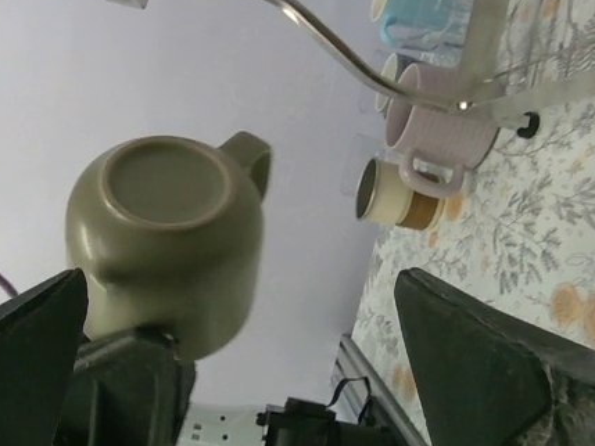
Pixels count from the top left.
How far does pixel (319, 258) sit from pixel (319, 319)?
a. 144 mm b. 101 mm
b
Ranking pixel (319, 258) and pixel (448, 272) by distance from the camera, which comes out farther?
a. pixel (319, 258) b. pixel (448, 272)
a
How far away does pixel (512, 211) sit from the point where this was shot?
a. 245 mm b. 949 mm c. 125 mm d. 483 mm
d
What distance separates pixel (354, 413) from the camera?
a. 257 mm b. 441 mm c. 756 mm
c
